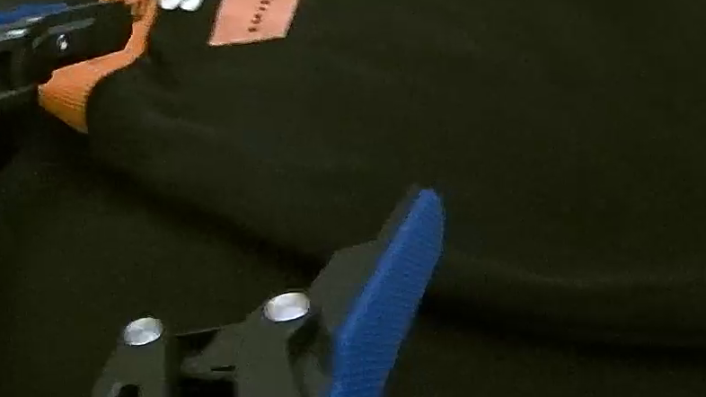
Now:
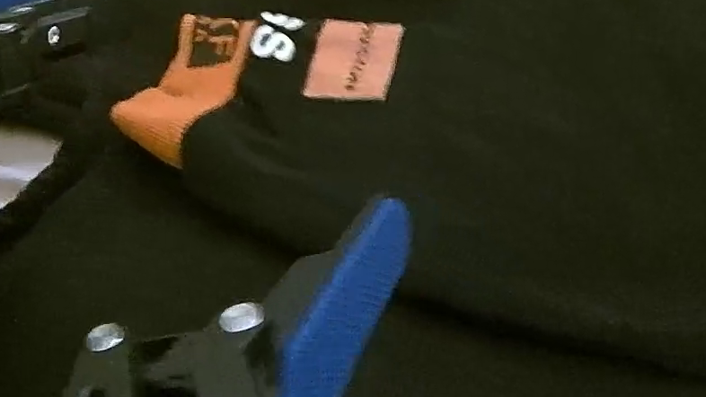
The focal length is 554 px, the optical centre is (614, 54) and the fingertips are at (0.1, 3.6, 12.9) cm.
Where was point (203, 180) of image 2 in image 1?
[109, 144]
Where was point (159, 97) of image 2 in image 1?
[80, 67]
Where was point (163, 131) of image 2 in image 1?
[74, 98]
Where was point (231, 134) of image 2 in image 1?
[136, 93]
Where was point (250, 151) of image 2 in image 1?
[152, 108]
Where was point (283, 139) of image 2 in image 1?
[184, 92]
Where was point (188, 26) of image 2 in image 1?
out of view
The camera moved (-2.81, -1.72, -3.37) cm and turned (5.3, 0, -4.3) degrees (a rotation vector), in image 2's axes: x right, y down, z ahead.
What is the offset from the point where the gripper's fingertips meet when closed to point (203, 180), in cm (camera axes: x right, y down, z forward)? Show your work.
Match in image 1: (109, 144)
Lens distortion: too large to triangulate
Depth ≈ 16.4 cm
Right of the camera ≈ -15.7 cm
Down from the camera ≈ 4.8 cm
Offset = (right, down, depth) − fingertips = (-15.7, 4.8, 16.4) − (0.1, 3.6, 12.9) = (-15.8, 1.2, 3.5) cm
Between the fingers? no
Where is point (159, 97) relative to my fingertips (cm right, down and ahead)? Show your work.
Match in image 1: (80, 67)
Lens distortion: too large to triangulate
Depth ≈ 18.5 cm
Right of the camera ≈ -20.4 cm
Down from the camera ≈ 1.9 cm
Offset = (right, down, depth) − fingertips = (-20.4, 1.9, 18.5) − (0.1, 3.6, 12.9) = (-20.5, -1.7, 5.6) cm
Between the fingers? no
